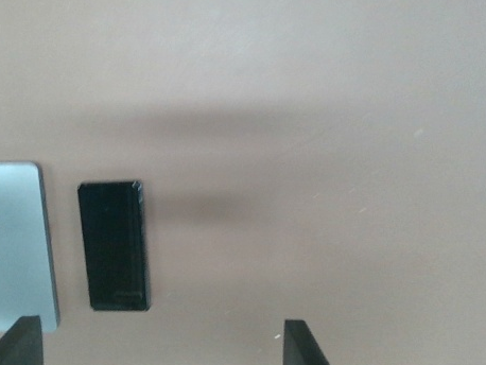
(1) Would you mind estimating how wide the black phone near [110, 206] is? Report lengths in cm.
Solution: 7.1
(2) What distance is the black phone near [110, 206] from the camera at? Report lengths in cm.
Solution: 45.8
